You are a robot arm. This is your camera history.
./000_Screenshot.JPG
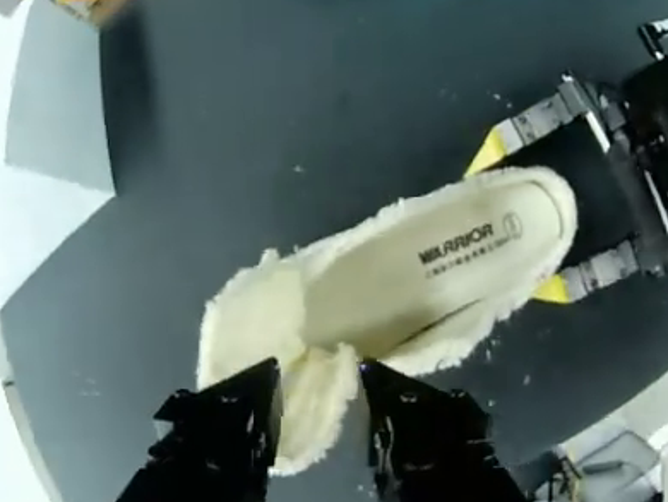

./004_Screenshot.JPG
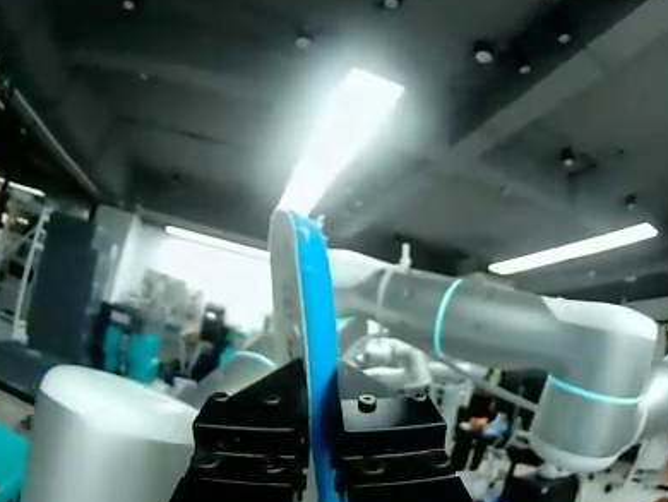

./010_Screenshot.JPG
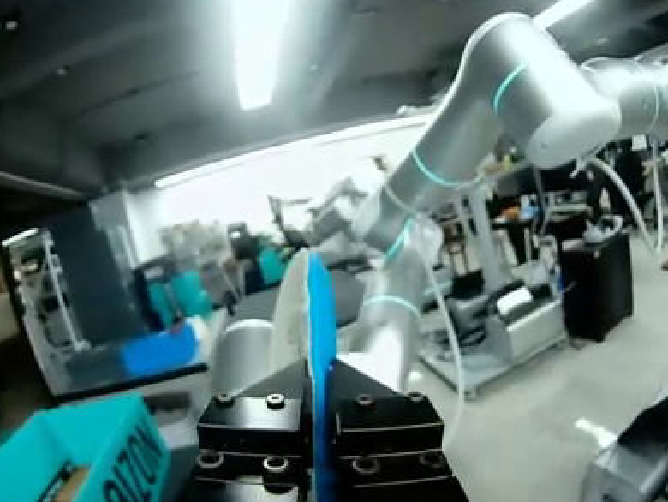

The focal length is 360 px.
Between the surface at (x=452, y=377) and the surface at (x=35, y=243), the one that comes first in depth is the surface at (x=452, y=377).
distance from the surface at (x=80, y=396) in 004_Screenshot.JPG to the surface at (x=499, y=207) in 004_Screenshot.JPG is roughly 3494 mm
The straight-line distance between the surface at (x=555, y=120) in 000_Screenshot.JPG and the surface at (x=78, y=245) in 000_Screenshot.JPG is 469 mm.
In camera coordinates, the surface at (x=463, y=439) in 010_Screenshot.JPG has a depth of 1418 mm.
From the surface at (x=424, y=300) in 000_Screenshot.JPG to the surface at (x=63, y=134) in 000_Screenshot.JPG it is 363 mm.
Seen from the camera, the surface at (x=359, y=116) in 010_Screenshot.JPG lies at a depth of 5249 mm.
